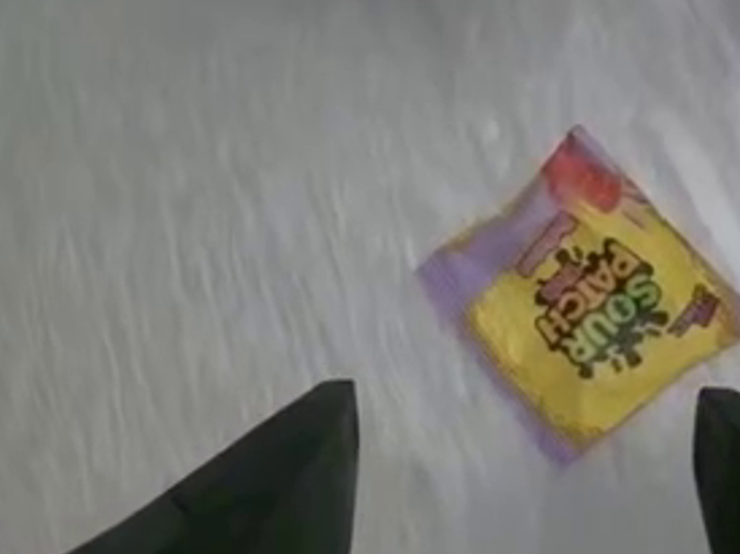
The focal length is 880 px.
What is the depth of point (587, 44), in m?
0.293
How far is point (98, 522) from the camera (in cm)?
30.8
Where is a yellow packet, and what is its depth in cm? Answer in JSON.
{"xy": [600, 306], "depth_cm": 26.8}
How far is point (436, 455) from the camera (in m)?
0.280
